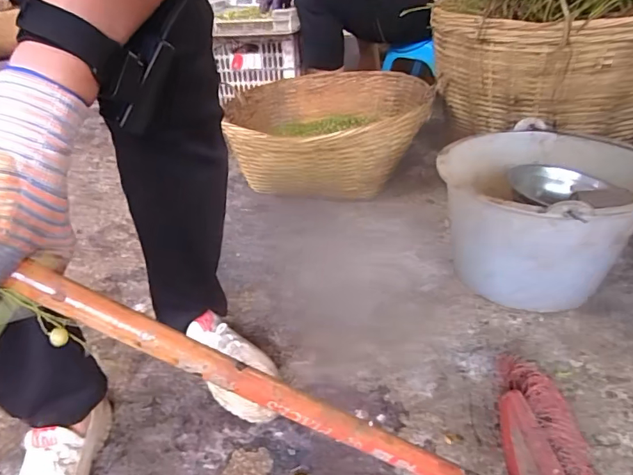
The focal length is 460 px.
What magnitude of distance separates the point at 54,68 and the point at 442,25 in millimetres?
957

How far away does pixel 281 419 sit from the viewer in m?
0.60

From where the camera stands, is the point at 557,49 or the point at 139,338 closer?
the point at 139,338

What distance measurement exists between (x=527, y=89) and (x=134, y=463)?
0.94 metres

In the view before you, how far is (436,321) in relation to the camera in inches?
29.76

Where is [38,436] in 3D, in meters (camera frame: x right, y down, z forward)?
(-0.302, 0.216, 0.469)

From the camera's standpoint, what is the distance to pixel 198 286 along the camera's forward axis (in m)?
0.55

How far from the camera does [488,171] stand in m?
0.82

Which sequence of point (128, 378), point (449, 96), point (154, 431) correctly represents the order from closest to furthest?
point (154, 431)
point (128, 378)
point (449, 96)

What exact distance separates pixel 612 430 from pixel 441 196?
2.084ft

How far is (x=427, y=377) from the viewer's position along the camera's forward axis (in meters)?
0.66

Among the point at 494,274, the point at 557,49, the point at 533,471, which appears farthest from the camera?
the point at 557,49

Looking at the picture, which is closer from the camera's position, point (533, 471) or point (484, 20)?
point (533, 471)

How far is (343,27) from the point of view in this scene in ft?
4.36

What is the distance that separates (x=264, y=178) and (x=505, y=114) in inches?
20.96

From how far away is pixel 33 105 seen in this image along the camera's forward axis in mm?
265

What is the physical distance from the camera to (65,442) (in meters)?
0.48

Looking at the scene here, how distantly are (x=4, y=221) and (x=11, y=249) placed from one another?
18 millimetres

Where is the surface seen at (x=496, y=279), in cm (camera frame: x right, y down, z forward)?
(28.1, 6.7, 74.5)

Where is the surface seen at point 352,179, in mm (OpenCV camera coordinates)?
(74, -123, 982)

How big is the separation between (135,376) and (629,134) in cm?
101.3

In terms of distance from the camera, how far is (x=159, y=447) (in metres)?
0.57

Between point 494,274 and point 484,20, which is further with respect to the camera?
point 484,20
